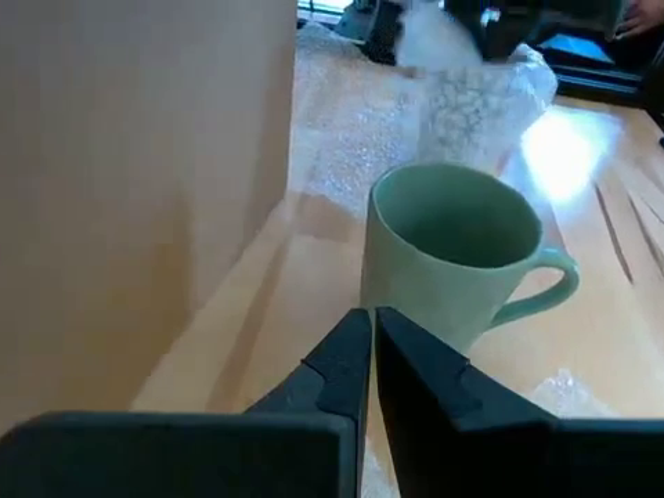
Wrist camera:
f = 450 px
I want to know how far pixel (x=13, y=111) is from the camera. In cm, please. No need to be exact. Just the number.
12
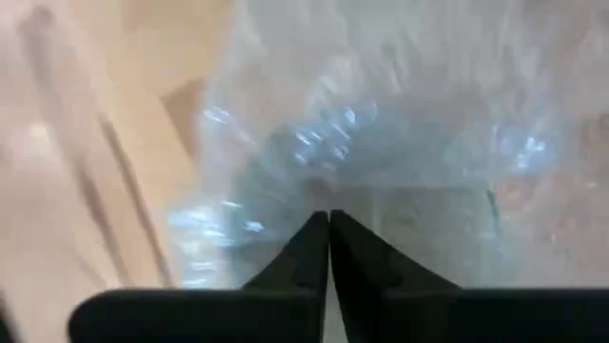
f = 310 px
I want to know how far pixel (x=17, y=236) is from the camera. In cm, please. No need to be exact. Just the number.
23
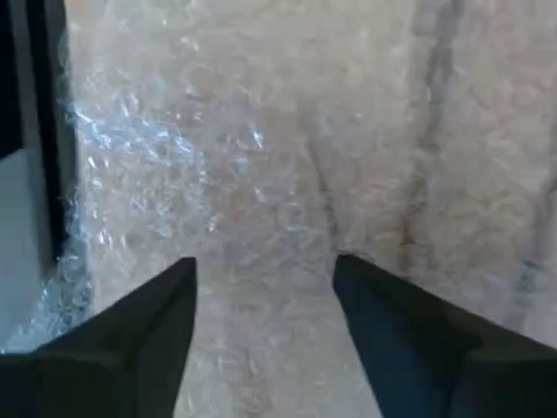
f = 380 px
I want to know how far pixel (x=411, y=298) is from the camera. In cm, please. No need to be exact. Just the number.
8
